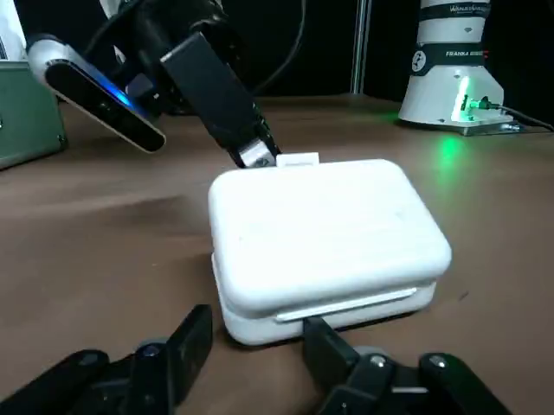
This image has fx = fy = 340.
### Please compute the straight-line distance between the point at (369,139) and the point at (236,79). Give it in mm. Number only.
409

### Compute the depth of the point at (457,116) in camera coordinates. Give it in mm. Number only.
600

### does the point at (388,227) sit closer to the lens than the point at (369,139) does
Reply YES or NO.
YES

### For the log: distance between the point at (79,91) and the point at (446,334)? Give it in mm. Number only.
241

